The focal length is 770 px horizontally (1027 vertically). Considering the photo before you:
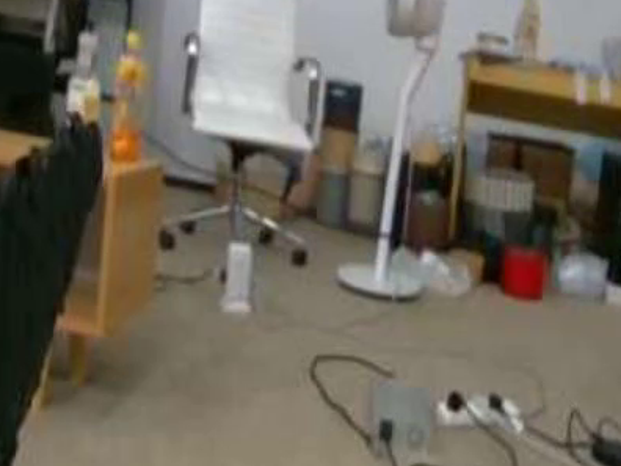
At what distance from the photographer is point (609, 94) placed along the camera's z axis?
3483 millimetres

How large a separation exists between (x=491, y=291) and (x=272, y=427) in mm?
1736

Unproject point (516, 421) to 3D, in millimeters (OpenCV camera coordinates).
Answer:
(505, 342, 1869)

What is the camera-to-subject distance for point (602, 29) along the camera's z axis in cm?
442.1

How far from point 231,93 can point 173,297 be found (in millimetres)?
992

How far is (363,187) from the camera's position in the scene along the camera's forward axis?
4056mm

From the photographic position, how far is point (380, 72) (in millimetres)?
4598

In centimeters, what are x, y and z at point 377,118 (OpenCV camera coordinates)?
(41.0, -52.5, 461.6)

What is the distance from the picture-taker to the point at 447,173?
3.775 meters

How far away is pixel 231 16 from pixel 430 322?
1376 mm

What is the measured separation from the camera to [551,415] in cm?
202.5

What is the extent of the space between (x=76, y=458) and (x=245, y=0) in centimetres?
218.8

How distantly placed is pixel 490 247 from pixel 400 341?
124.1 cm

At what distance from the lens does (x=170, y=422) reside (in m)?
1.659

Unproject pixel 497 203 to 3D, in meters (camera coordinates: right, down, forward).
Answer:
(0.883, -0.107, 3.555)

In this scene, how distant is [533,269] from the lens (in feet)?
10.506

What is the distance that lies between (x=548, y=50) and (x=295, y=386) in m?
3.117

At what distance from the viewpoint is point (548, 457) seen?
5.814ft
